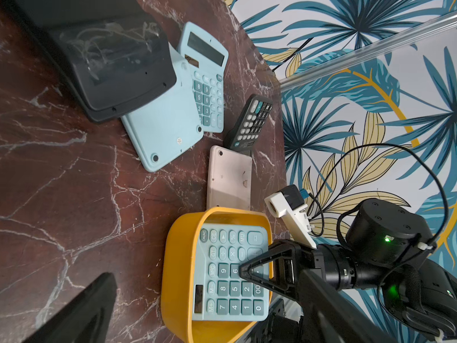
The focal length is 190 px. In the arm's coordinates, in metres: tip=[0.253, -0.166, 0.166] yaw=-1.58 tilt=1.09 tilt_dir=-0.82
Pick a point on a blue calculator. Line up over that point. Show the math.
Blue calculator: at (202, 50)
Going straight down, the gripper lands at: (77, 246)
Gap right in the picture ≈ 0.141 m
Gap up in the picture ≈ 0.277 m
Picture right, in the arm's axes = (cos(yaw), sin(yaw)) = (cos(-1.58), sin(-1.58)) = (-0.009, -1.000)
Picture up, in the arm's axes = (-sin(yaw), cos(yaw)) = (1.000, -0.009)
Move = gap right × picture right + gap up × picture up = 0.141 × (-0.009, -1.000) + 0.277 × (1.000, -0.009) = (0.276, -0.143) m
New position = tip + move = (0.253, -0.166) + (0.276, -0.143) = (0.529, -0.309) m
Distance to move = √(0.276² + (-0.143)²) = 0.311 m
Lined up before the move (within 0.02 m)? 0.311 ≥ 0.02, so no
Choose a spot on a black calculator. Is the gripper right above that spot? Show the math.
Black calculator: at (242, 136)
Going straight down, the gripper lands at: (77, 246)
Gap right in the picture ≈ 0.271 m
Gap up in the picture ≈ 0.172 m
Picture right, in the arm's axes = (cos(yaw), sin(yaw)) = (cos(-1.58), sin(-1.58)) = (-0.009, -1.000)
Picture up, in the arm's axes = (-sin(yaw), cos(yaw)) = (1.000, -0.009)
Move = gap right × picture right + gap up × picture up = 0.271 × (-0.009, -1.000) + 0.172 × (1.000, -0.009) = (0.170, -0.273) m
New position = tip + move = (0.253, -0.166) + (0.170, -0.273) = (0.423, -0.439) m
Distance to move = √(0.170² + (-0.273)²) = 0.322 m
Lined up (within 0.02 m)? 0.322 ≥ 0.02, so no
